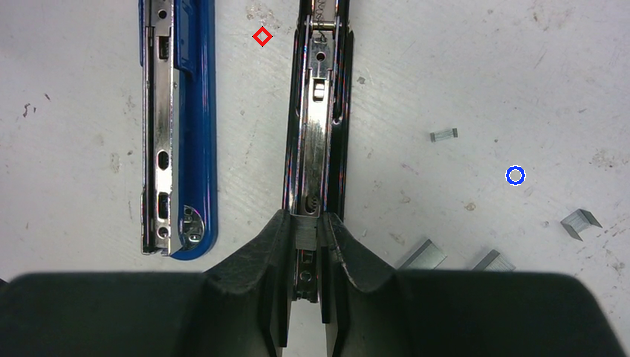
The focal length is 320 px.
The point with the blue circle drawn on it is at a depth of 0.179 meters.
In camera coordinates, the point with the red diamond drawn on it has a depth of 0.179 meters.
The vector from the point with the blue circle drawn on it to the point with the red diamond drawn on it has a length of 0.161 meters.
